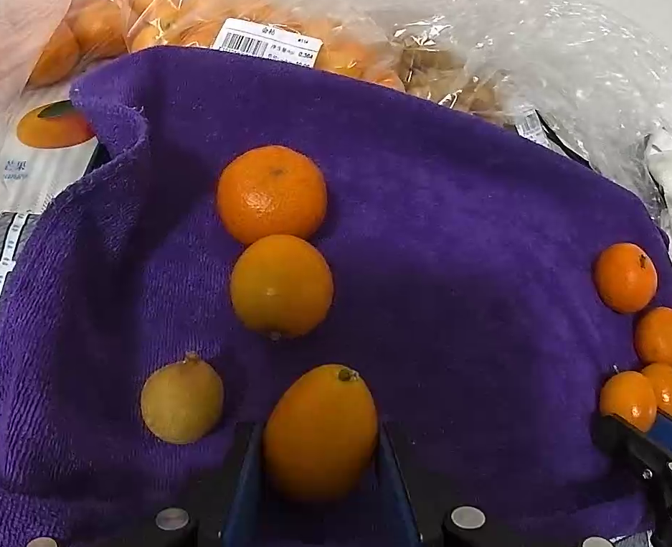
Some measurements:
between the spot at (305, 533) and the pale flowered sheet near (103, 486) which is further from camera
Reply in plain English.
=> There isn't a pale flowered sheet in this view.
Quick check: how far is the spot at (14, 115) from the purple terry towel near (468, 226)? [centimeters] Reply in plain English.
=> approx 24.6 cm
